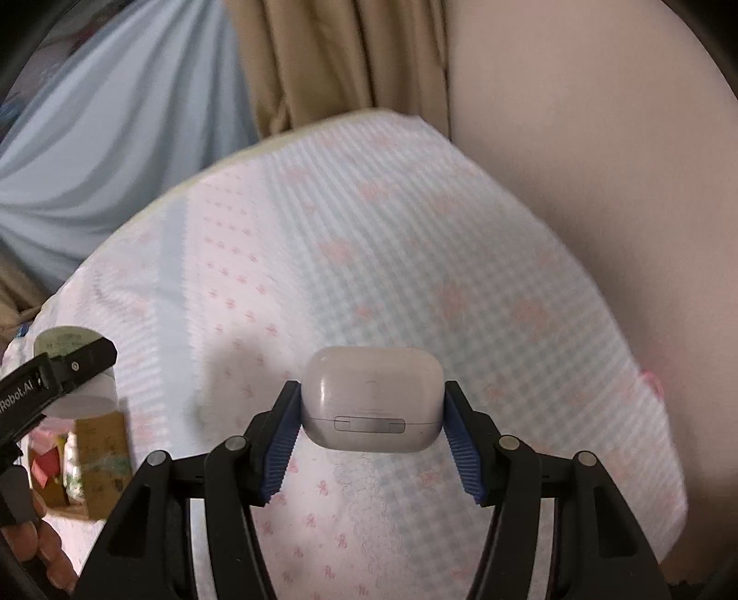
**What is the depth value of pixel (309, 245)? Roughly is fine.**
The depth of pixel (309, 245) is 37 centimeters.

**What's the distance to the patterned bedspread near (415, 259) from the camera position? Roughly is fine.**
From the viewpoint of this photo, the patterned bedspread near (415, 259) is 33 centimeters away.

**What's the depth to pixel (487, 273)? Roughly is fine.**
The range from the camera to pixel (487, 273) is 31 centimeters.

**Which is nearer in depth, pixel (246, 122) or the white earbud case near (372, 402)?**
When pixel (246, 122) and the white earbud case near (372, 402) are compared by distance to the camera, the closer is the white earbud case near (372, 402).

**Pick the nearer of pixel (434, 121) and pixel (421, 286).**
Measured from the camera, the closer of pixel (434, 121) and pixel (421, 286) is pixel (421, 286).

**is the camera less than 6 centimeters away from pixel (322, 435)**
no

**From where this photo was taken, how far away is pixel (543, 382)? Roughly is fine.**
In this image, the depth of pixel (543, 382) is roughly 24 centimeters.

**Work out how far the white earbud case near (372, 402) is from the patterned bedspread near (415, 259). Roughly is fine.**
The segment joining the white earbud case near (372, 402) and the patterned bedspread near (415, 259) has a length of 26 centimeters.

